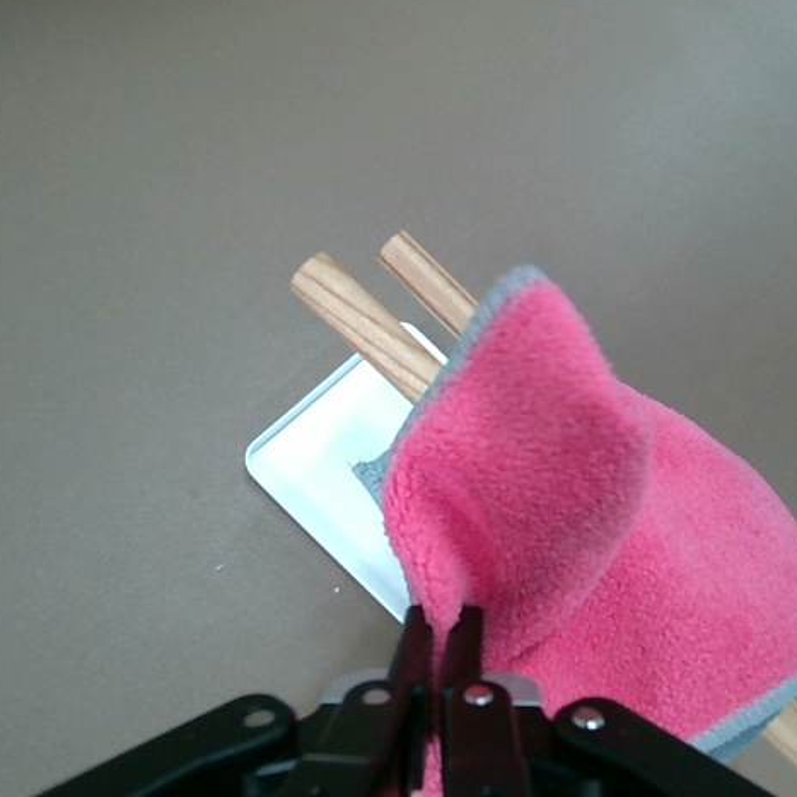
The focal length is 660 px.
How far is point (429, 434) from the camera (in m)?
0.161
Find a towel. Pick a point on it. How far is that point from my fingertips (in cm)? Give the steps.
Where the fingertips would meet: pixel (443, 644), depth ≈ 16.4 cm
Towel: pixel (640, 574), depth ≈ 17.6 cm
Ahead = object depth − fingertip depth = 17.6 − 16.4 = 1.2 cm
Right of the fingertips ≈ 5.2 cm
Down from the fingertips ≈ -1.5 cm
Straight-line distance = √(ahead² + right² + down²) = √(1.2² + 5.2² + (-1.5)²) = 5.5 cm
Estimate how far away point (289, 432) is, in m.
0.300
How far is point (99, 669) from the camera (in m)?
0.251
